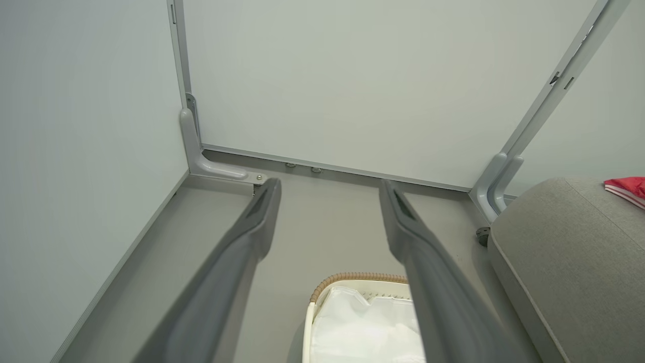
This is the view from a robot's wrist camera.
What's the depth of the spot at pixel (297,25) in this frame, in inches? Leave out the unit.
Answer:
22.4
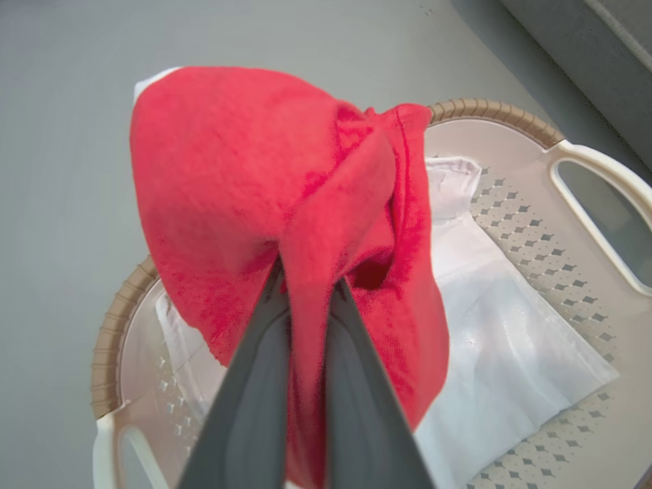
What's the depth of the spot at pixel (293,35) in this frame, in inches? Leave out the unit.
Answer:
14.7
